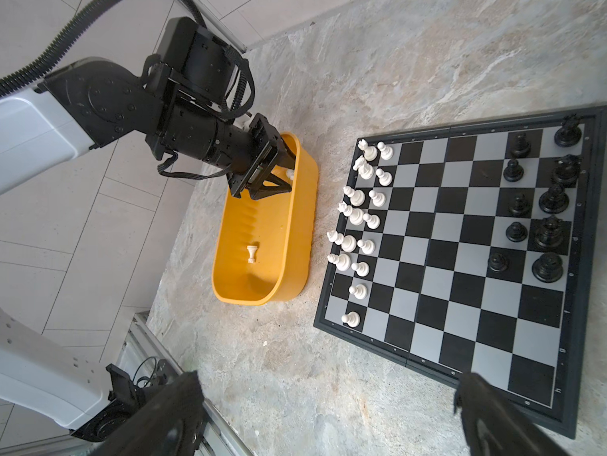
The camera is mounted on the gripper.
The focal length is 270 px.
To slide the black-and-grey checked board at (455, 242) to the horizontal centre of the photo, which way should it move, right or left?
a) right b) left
b
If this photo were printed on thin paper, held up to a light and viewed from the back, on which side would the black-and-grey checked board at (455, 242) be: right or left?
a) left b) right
a
